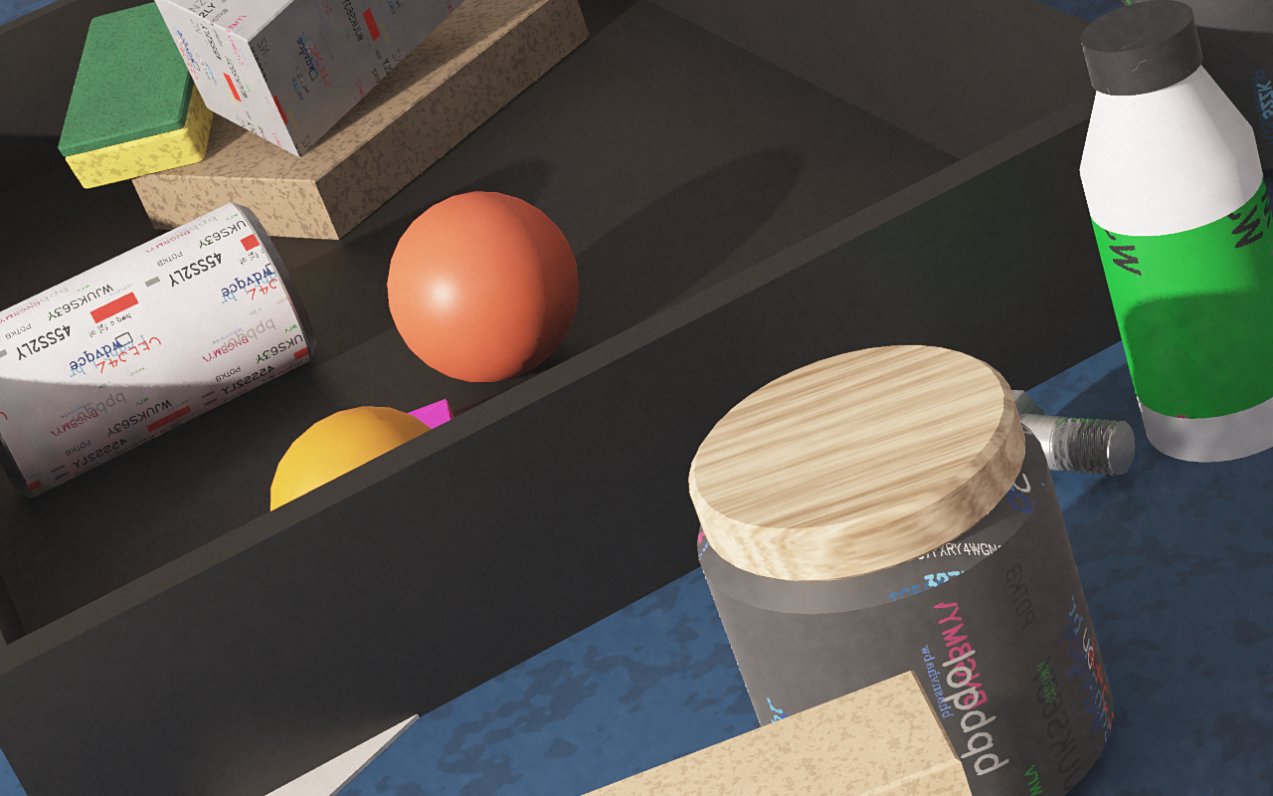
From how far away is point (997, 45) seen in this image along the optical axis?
2.711ft

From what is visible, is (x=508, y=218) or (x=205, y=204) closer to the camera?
(x=508, y=218)

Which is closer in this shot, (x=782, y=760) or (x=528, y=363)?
(x=782, y=760)

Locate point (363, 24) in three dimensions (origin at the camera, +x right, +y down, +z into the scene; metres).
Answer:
(-0.115, -0.157, 1.027)

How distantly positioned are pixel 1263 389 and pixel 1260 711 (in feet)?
0.39

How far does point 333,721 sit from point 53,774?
7.9 cm

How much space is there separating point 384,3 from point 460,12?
0.10 meters

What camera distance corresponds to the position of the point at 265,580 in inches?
26.52

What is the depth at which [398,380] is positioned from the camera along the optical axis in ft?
2.92

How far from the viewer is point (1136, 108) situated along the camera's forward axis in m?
0.65

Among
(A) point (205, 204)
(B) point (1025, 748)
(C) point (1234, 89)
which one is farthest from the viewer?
(A) point (205, 204)

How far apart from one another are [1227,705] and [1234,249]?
0.13 meters

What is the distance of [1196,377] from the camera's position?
67.8 cm

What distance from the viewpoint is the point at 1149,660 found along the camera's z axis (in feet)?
2.06

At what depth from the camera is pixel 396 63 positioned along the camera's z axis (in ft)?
3.46

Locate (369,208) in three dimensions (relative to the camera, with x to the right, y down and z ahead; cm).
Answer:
(-11.2, -8.0, 103.0)

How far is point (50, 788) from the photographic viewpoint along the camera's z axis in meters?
0.67
